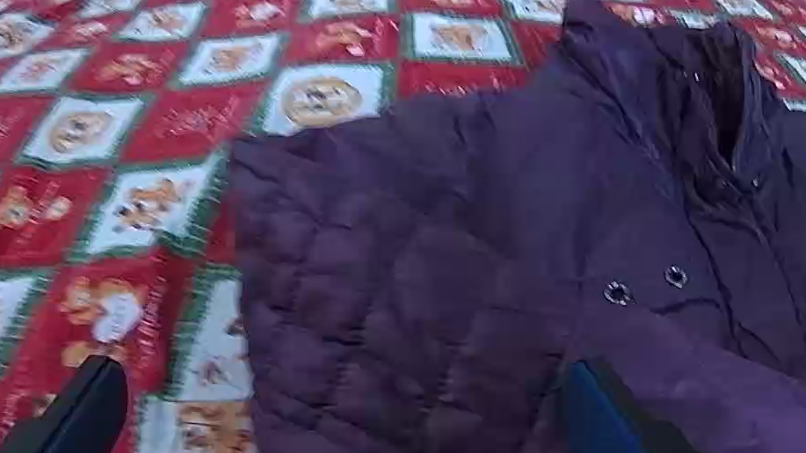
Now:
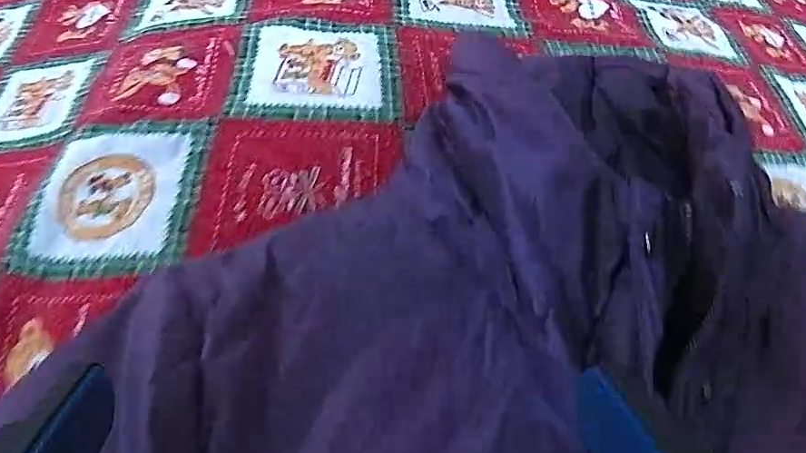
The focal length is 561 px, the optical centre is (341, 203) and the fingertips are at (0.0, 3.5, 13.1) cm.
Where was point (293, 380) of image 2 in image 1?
[504, 164]
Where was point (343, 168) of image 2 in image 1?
[493, 85]
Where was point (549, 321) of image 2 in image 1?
[648, 140]
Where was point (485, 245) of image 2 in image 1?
[603, 100]
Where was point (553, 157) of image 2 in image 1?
[638, 52]
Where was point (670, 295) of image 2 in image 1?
[718, 125]
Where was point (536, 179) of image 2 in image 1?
[629, 63]
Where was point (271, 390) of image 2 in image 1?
[493, 167]
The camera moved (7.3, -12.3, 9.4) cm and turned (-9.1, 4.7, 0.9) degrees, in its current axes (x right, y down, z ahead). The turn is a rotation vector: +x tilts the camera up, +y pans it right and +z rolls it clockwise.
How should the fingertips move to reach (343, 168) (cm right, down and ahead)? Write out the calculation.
In image 1: (493, 85)
Lens distortion: small
Corrected for the turn = (493, 85) rotated by (9.1, -4.7, -0.9) degrees = (448, -11)
Disparity in y = -11 - 168 = -179 px
Pixels from centre = -11 - 203 = -214 px
Depth = (focal length · move down - pixels from centre · move ahead) / disparity = (561 · (-12.3) - (-214) · 9.4) / (-179) = (-6900.3 - (-2011.6)) / (-179) = -4888.7 / (-179) = 27.3 cm
Right of the camera = (x - centre x) · depth / focal length = (343 - 341) · 27.3 / 561 = 0.1 cm
Down from the camera = (y - centre y) · depth / focal length = (168 - 203) · 27.3 / 561 = -1.7 cm
From the fingertips = (right, down, depth) - fingertips = (0.1, -1.7, 27.3) - (0.0, 3.5, 13.1) = (0.1, -5.2, 14.2) cm
Is that point where the fingertips would close? no
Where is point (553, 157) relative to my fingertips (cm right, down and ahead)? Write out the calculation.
In image 1: (638, 52)
Lens distortion: too large to triangulate
Depth ≈ 19.3 cm
Right of the camera ≈ 7.7 cm
Down from the camera ≈ -1.7 cm
From the fingertips = (right, down, depth) - fingertips = (7.7, -1.7, 19.3) - (0.0, 3.5, 13.1) = (7.7, -5.2, 6.2) cm
Is that point where the fingertips would close? no
